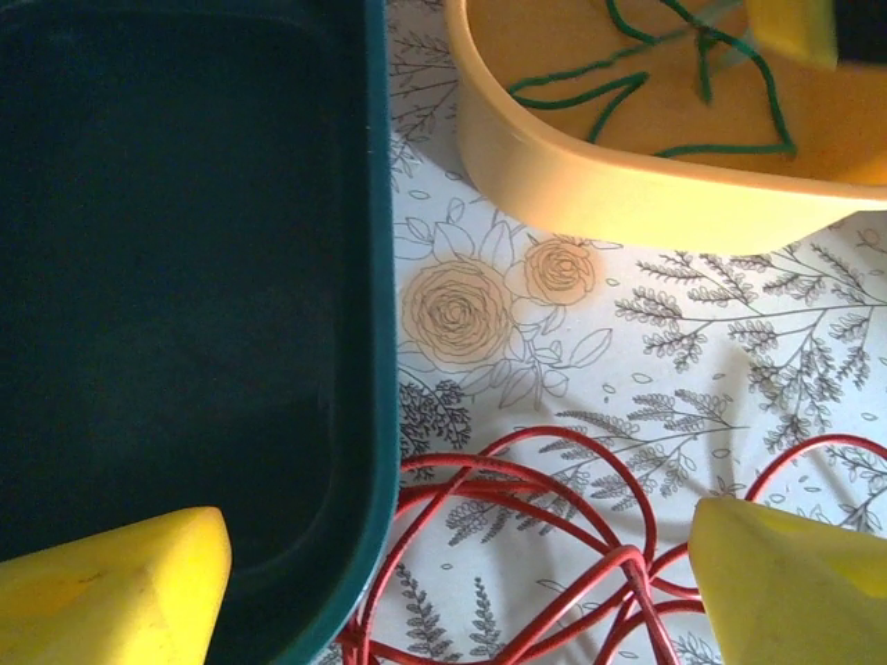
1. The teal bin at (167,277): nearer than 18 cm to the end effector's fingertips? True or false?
true
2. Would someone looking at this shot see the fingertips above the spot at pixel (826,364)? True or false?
false
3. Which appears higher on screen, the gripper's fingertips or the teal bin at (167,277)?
the teal bin at (167,277)
